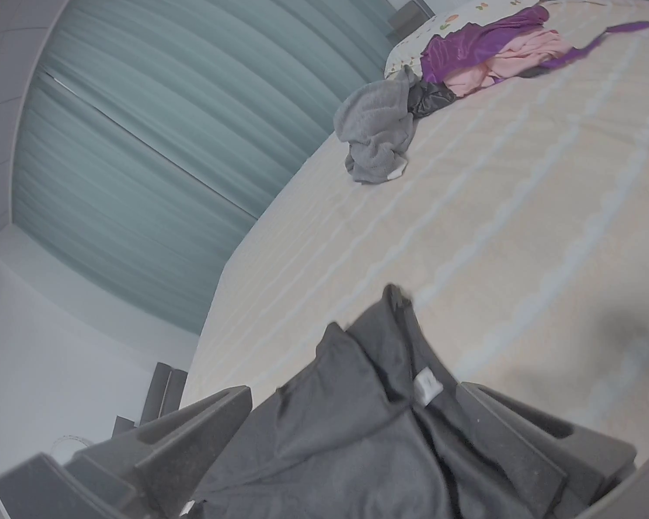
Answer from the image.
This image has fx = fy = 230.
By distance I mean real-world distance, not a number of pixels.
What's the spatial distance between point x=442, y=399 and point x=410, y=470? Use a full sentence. As the crow flies, point x=442, y=399 to point x=410, y=470 is 5.5 centimeters.
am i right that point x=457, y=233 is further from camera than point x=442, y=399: Yes
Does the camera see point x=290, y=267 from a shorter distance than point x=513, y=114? No
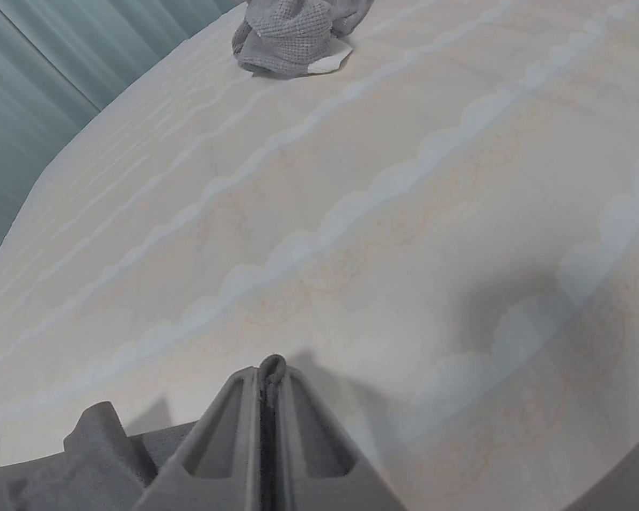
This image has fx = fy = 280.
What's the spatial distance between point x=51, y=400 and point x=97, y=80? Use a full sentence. As the crow flies, point x=51, y=400 to point x=97, y=80 is 148.1 centimeters.
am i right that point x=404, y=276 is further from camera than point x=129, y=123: No
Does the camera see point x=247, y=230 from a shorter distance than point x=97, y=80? Yes
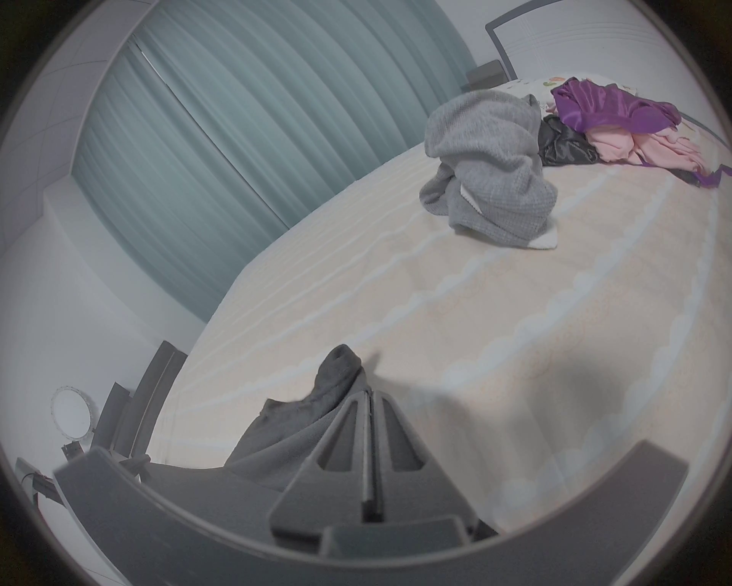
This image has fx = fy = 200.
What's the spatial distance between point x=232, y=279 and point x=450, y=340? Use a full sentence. As the crow flies, point x=232, y=279 to point x=450, y=340 is 198.0 centimeters.
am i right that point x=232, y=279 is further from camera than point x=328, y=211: Yes
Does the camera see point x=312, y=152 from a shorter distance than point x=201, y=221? Yes
